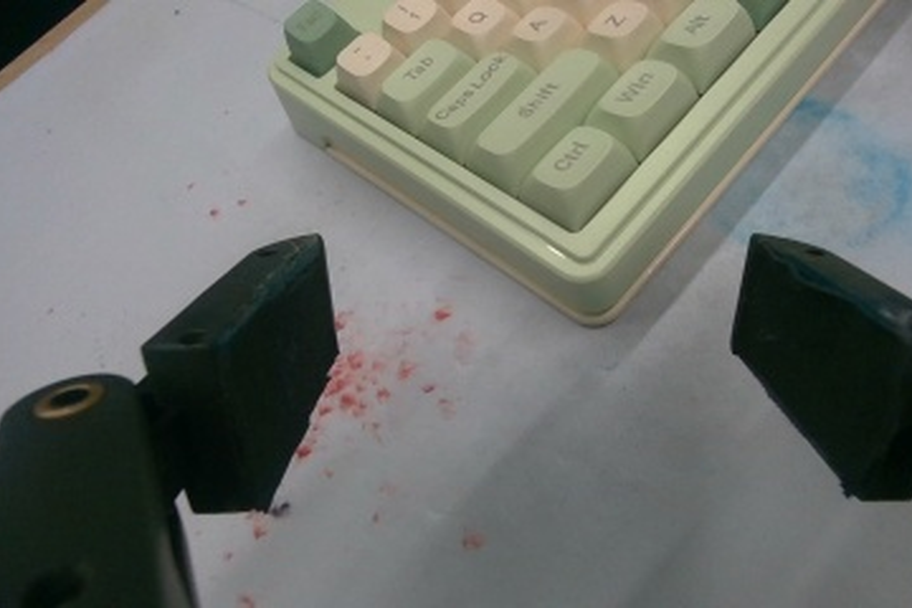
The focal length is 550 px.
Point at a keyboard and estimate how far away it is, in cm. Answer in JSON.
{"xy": [556, 120], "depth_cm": 13.0}
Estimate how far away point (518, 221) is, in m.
0.128
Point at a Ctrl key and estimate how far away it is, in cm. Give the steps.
Position in the image: (576, 178)
Edge pixels: (544, 213), (611, 137)
Span in pixels = √((611 - 544)² + (213 - 137)²) = 101 px
Actual span ≈ 2.2 cm
Depth = focal length × actual span / span in pixels = 550 × 2.2 / 101 = 12.0 cm
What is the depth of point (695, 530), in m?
0.108
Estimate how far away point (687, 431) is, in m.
0.117
